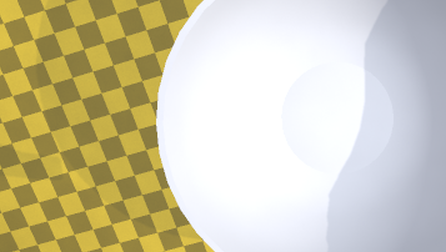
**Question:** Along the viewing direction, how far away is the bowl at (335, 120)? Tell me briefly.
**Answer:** Around 27cm.

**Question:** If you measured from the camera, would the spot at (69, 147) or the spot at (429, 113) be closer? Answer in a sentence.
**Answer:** That's the spot at (429, 113).

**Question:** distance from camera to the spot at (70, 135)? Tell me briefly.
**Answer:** Roughly 31cm from the viewpoint.

